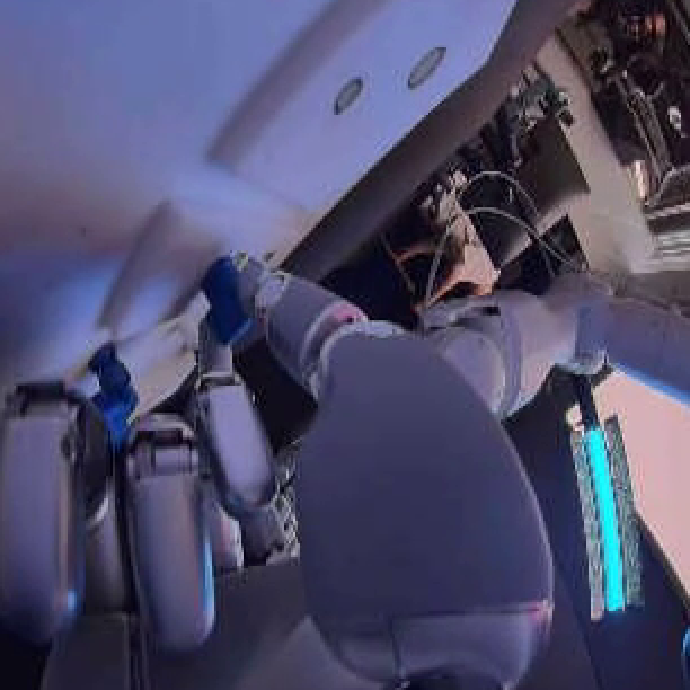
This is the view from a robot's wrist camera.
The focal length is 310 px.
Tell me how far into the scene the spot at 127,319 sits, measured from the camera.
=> About 106 mm.
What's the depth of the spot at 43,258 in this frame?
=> About 49 mm.
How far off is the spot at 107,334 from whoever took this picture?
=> About 102 mm.
